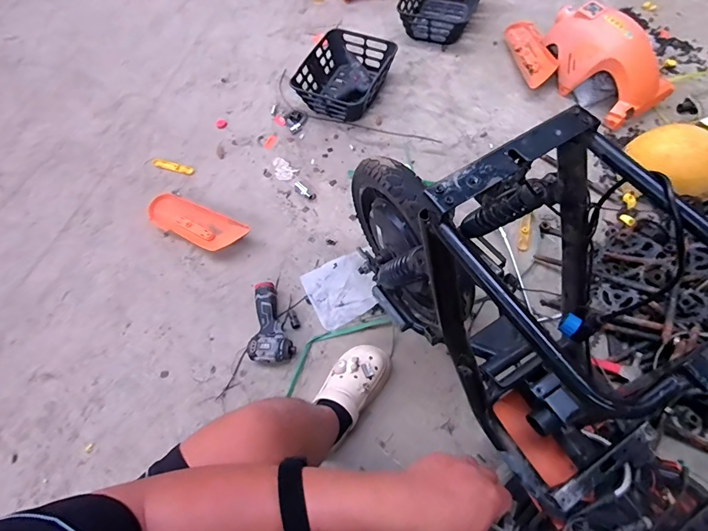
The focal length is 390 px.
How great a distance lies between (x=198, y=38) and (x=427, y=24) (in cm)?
95.9

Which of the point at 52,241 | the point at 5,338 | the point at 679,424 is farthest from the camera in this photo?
the point at 52,241

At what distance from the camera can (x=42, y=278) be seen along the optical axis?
46.40 inches

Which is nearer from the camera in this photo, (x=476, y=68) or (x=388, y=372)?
(x=388, y=372)

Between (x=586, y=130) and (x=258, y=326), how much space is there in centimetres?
83.5

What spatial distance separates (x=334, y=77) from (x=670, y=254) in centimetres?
122.7

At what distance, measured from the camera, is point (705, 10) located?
159.2 cm

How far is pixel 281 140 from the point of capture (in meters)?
1.365

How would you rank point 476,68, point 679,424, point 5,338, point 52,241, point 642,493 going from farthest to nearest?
point 476,68 → point 52,241 → point 5,338 → point 679,424 → point 642,493

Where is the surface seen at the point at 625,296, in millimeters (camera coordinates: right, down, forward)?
(687, 79, 980)

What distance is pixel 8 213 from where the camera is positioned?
125.1 centimetres

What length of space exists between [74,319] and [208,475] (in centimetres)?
101.1

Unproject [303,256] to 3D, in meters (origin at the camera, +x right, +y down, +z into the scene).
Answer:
(-0.149, -0.027, 1.145)

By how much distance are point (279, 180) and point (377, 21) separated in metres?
0.901

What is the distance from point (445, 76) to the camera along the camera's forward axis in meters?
1.487

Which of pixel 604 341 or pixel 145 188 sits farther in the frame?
pixel 145 188

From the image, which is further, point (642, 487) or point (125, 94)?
point (125, 94)

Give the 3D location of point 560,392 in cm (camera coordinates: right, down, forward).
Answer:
(32.2, 19.9, 60.4)

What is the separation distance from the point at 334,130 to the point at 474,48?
694 mm

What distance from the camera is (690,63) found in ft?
4.727

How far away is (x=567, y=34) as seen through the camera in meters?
1.299

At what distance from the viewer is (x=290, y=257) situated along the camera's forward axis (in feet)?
3.750

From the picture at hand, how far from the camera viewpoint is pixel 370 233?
900mm
